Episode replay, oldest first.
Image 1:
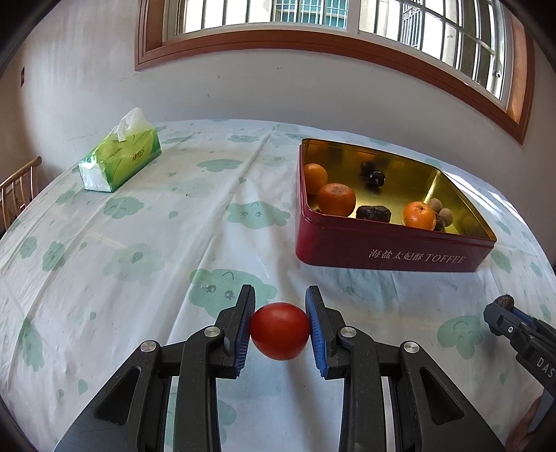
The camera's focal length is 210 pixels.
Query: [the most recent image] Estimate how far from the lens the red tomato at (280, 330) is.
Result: 0.093 m.
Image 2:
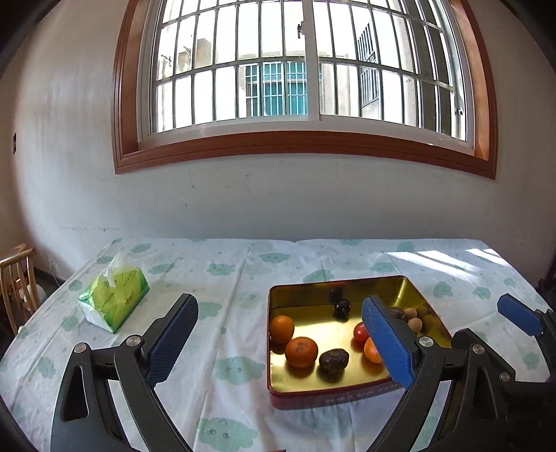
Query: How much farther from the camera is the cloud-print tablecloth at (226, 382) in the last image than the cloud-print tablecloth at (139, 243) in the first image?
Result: 0.033 m.
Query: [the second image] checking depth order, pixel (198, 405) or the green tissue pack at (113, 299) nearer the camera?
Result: Pixel (198, 405).
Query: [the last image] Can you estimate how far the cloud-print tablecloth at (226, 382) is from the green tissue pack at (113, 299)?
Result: 0.236 m.
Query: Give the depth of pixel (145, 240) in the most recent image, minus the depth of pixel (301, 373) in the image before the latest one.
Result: 0.465 m.
